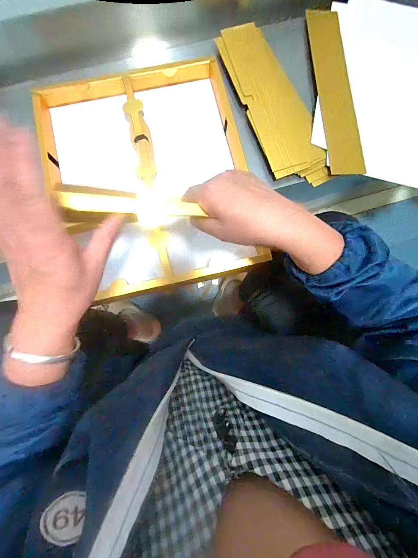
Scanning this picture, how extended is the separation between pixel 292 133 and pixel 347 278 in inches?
18.49

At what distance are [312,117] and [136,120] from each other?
40.2 centimetres

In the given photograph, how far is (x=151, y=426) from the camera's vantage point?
0.166 meters

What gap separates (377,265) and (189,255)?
0.338 metres

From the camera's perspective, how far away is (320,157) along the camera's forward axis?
1.919 feet

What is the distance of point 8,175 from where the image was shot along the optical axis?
18.4cm

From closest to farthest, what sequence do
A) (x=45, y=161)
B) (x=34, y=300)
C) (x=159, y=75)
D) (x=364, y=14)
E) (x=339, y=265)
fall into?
(x=34, y=300)
(x=339, y=265)
(x=45, y=161)
(x=159, y=75)
(x=364, y=14)

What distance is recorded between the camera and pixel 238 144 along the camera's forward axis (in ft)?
1.727

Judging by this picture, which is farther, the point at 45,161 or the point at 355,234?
the point at 45,161

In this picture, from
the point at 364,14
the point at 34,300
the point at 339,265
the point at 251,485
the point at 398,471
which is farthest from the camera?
the point at 364,14

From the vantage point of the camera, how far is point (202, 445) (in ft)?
0.591

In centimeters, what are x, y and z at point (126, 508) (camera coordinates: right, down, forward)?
(-4.3, 11.8, 13.2)

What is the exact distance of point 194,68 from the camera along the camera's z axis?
557 millimetres

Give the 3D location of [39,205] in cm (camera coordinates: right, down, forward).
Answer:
(-12.8, -5.5, 19.5)

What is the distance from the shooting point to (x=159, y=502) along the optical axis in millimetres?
152

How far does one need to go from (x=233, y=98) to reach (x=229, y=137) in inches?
6.06

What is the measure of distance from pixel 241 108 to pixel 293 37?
0.922 feet

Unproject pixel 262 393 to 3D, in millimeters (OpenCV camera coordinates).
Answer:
(37, 78, 174)

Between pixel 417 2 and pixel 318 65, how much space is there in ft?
1.208

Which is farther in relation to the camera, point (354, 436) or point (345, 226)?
point (345, 226)

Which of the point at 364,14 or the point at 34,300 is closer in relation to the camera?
the point at 34,300

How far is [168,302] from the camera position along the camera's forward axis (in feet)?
3.034

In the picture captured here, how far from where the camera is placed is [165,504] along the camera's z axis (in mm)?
150
